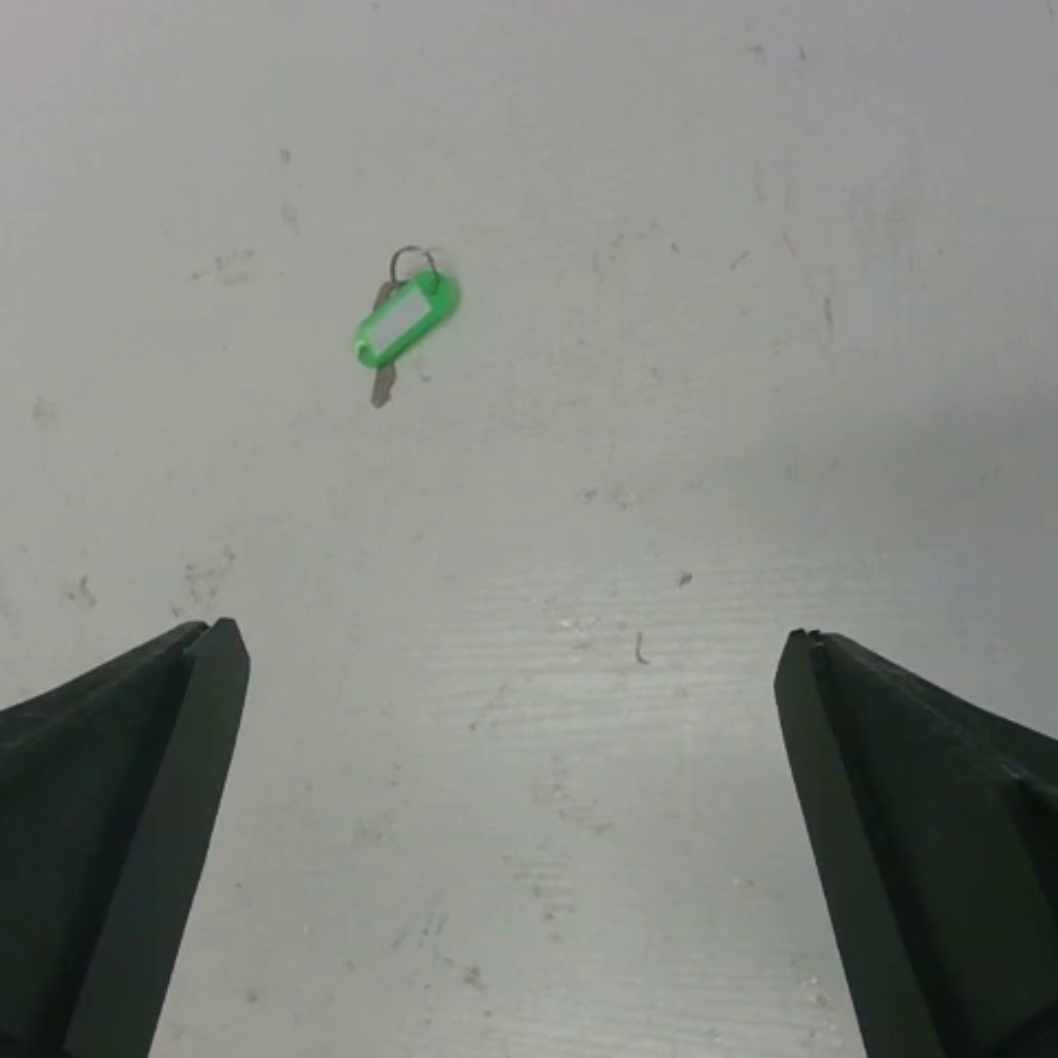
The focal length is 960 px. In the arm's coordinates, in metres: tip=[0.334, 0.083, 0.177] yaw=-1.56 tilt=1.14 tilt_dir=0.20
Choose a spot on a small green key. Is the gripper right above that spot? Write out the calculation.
Small green key: pixel (419, 303)
Spot straight below the gripper: (730, 700)
Error right in the image ≈ -0.113 m
Error up in the image ≈ 0.158 m
Image right, in the arm's axes = (cos(yaw), sin(yaw)) = (cos(-1.56), sin(-1.56)) = (0.011, -1.000)
Image up, in the arm's axes = (-sin(yaw), cos(yaw)) = (1.000, 0.011)
Move = error right × image right + error up × image up = -0.113 × (0.011, -1.000) + 0.158 × (1.000, 0.011) = (0.157, 0.115) m
Goal = tip + move = (0.334, 0.083) + (0.157, 0.115) = (0.491, 0.198) m
Distance to move = √(0.157² + 0.115²) = 0.195 m
Lined up (within 0.02 m)? 0.195 ≥ 0.02, so no
